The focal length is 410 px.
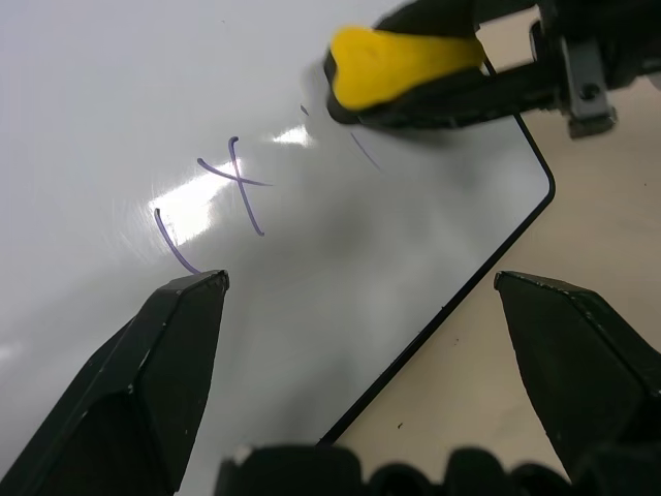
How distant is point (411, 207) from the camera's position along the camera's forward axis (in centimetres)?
18.5

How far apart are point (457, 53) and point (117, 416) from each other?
0.574 feet

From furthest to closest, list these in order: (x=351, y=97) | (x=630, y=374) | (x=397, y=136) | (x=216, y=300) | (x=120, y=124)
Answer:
(x=397, y=136) → (x=351, y=97) → (x=120, y=124) → (x=216, y=300) → (x=630, y=374)

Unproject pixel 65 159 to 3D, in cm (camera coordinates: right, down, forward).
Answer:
(-8.1, -2.8, 12.4)

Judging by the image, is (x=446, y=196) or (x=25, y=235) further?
(x=446, y=196)

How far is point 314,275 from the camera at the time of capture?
0.157 metres

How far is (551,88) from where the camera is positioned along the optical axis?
0.139m

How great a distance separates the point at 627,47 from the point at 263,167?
0.126 m

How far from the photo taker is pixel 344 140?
0.174m

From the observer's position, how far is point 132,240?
0.424 feet

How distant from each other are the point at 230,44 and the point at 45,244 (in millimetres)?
98

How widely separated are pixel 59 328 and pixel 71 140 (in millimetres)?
58

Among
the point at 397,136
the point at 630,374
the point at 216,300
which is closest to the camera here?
the point at 630,374

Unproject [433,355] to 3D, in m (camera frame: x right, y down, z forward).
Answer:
(0.045, 0.046, 0.177)

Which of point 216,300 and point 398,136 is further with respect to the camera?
point 398,136

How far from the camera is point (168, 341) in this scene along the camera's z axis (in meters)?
0.069

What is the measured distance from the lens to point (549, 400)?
81 mm

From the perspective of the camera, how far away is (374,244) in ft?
0.566

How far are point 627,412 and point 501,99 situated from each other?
4.55 inches

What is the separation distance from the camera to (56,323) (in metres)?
0.117

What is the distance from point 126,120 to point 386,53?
0.101m

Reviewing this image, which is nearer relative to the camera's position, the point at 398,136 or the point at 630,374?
the point at 630,374

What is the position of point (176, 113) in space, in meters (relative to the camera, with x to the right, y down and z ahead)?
(-0.054, -0.049, 0.142)
